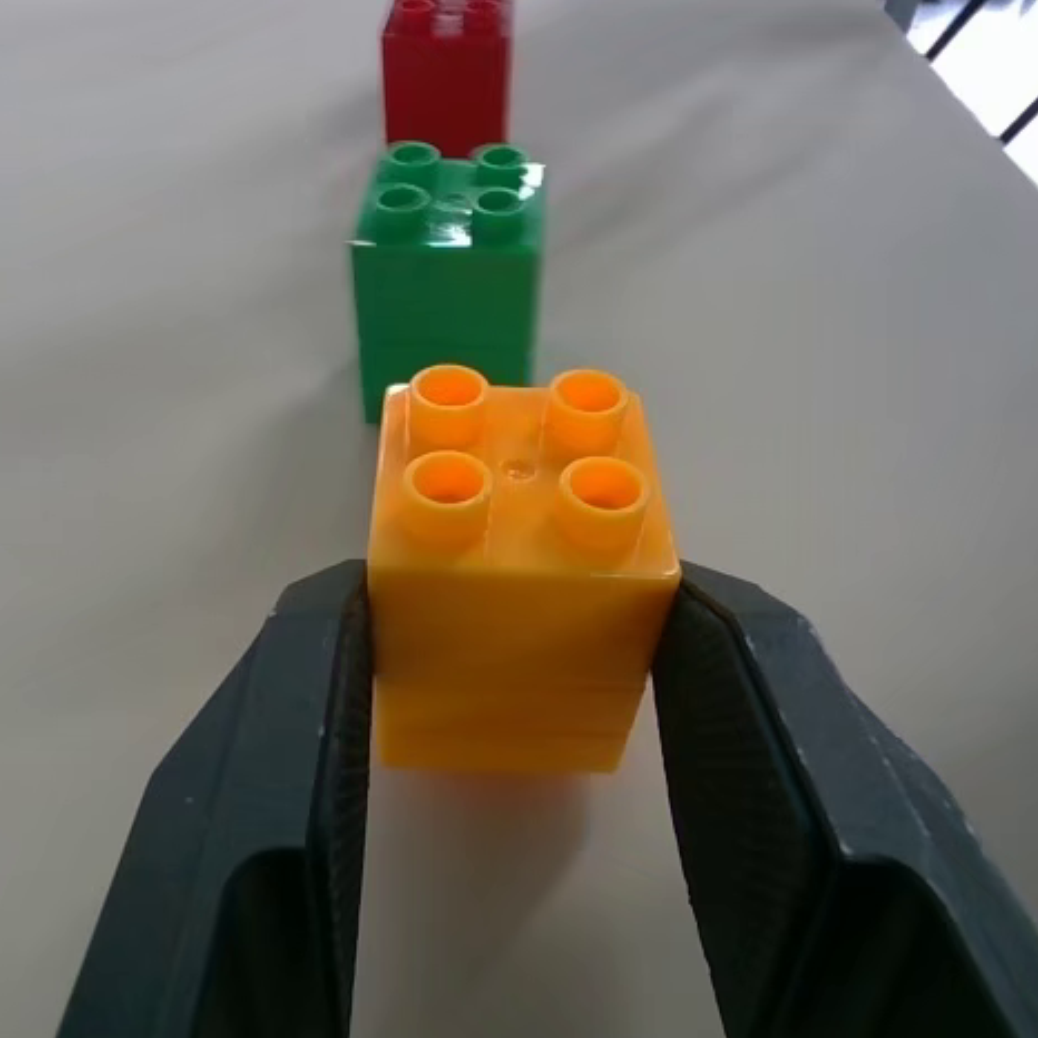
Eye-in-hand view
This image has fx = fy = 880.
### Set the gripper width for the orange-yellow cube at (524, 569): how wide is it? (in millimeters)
Around 31 mm.

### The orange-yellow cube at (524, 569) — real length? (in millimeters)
Around 46 mm.

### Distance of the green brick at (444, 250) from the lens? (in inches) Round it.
Around 6 in.

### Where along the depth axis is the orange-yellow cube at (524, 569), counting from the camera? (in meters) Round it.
Around 0.09 m.

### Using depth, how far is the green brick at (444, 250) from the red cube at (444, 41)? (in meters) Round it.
Around 0.09 m.

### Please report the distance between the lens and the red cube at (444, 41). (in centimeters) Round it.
Around 20 cm.

